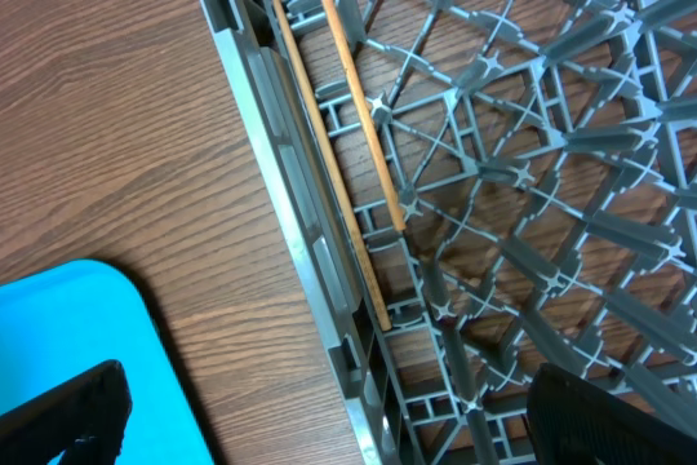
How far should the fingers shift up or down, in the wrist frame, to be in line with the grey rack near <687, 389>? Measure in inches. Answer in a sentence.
You need 5.4 inches down.

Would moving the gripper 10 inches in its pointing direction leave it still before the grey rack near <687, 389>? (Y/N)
N

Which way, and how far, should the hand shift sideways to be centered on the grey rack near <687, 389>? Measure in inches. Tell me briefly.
9.3 inches right.

